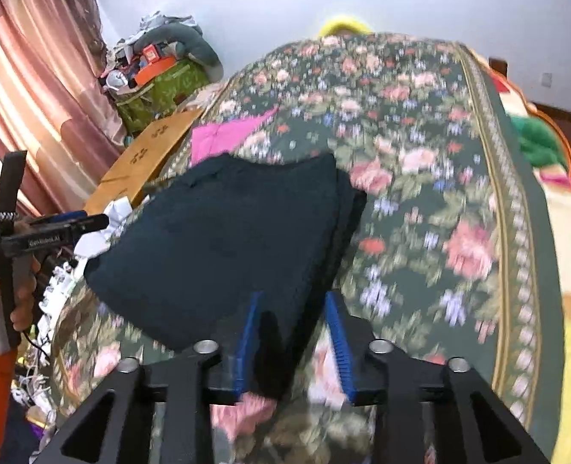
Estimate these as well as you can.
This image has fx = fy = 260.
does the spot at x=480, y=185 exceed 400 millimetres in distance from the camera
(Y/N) N.
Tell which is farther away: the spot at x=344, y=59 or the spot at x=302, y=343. The spot at x=344, y=59.
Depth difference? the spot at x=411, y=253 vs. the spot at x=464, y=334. Around 72 millimetres.
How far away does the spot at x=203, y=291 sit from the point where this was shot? Around 161 millimetres.
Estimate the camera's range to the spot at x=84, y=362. Around 165 millimetres.
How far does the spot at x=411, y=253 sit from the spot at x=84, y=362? Around 314 millimetres.
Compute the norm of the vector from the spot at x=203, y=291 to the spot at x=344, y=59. Around 701 millimetres.
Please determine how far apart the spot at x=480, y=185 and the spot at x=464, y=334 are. Around 168 millimetres.
